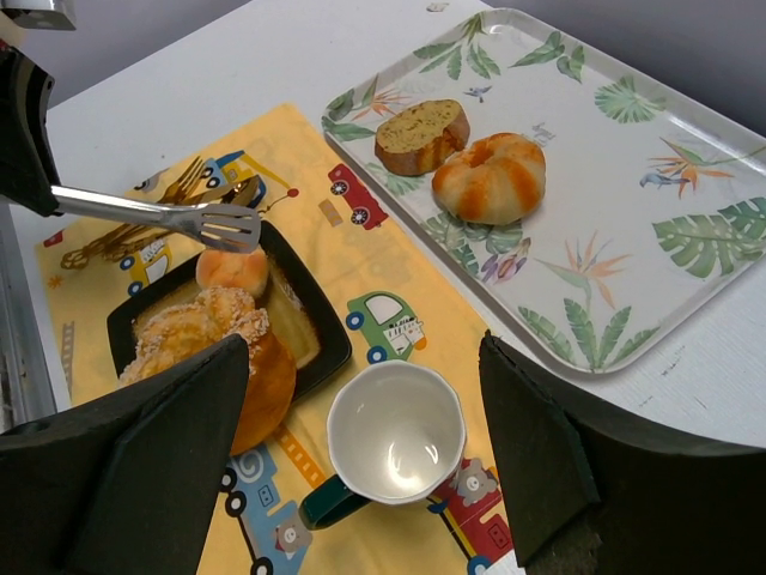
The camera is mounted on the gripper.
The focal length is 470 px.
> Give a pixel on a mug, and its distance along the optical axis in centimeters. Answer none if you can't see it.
(395, 434), 36 cm
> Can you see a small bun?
Yes.
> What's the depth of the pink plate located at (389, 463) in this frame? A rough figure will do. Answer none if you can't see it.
none
